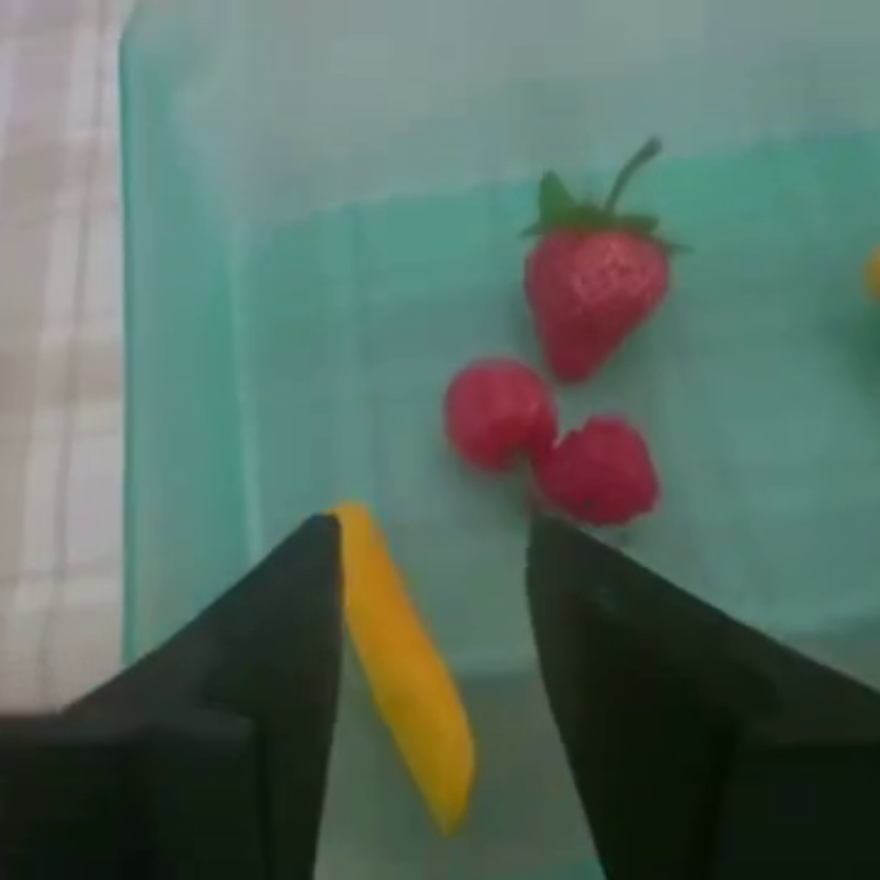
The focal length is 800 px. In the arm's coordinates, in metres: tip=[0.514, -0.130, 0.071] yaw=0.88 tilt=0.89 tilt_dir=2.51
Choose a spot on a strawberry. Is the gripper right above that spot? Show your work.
Strawberry: at (595, 270)
Where the gripper would land: (418, 666)
Offset right in the image ≈ 0.043 m
Offset up in the image ≈ 0.082 m
Image right, in the arm's axes = (cos(yaw), sin(yaw)) = (cos(0.88), sin(0.88)) = (0.637, 0.771)
Image up, in the arm's axes = (-sin(yaw), cos(yaw)) = (-0.771, 0.637)
Move = offset right × image right + offset up × image up = 0.043 × (0.637, 0.771) + 0.082 × (-0.771, 0.637) = (-0.036, 0.085) m
Target = tip + move = (0.514, -0.130) + (-0.036, 0.085) = (0.478, -0.045) m
Distance to move = √((-0.036)² + 0.085²) = 0.092 m
Lined up (within 0.02 m)? 0.092 ≥ 0.02, so no
